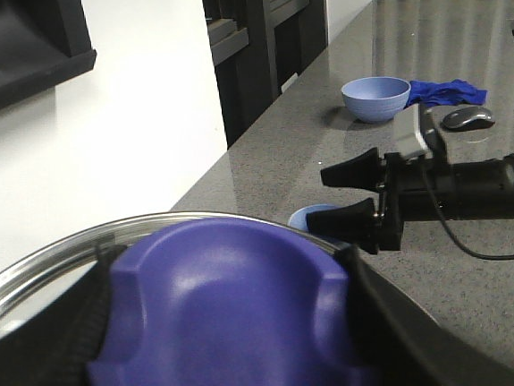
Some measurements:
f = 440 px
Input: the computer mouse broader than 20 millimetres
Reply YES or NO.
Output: YES
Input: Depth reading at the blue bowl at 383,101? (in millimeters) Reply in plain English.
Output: The camera is separated from the blue bowl at 383,101 by 889 millimetres.
